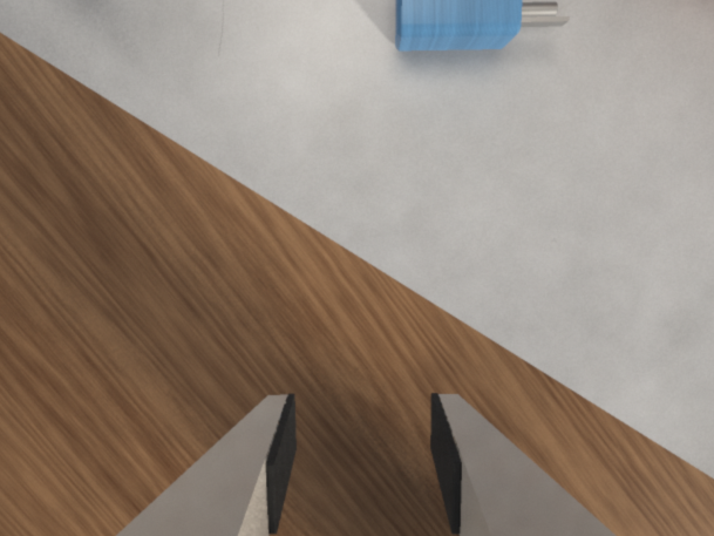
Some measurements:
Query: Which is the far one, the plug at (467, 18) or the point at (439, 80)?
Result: The point at (439, 80)
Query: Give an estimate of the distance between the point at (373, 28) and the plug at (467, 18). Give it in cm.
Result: Approx. 3.9 cm
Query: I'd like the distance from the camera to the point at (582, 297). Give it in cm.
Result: Approx. 20.9 cm
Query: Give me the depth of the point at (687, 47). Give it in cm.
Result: Approx. 19.3 cm
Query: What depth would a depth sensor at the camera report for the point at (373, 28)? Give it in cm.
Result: Approx. 19.6 cm
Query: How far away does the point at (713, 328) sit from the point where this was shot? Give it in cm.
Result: Approx. 21.0 cm
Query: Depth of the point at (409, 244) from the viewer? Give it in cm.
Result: Approx. 20.8 cm
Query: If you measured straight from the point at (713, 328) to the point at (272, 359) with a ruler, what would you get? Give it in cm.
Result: Approx. 16.7 cm
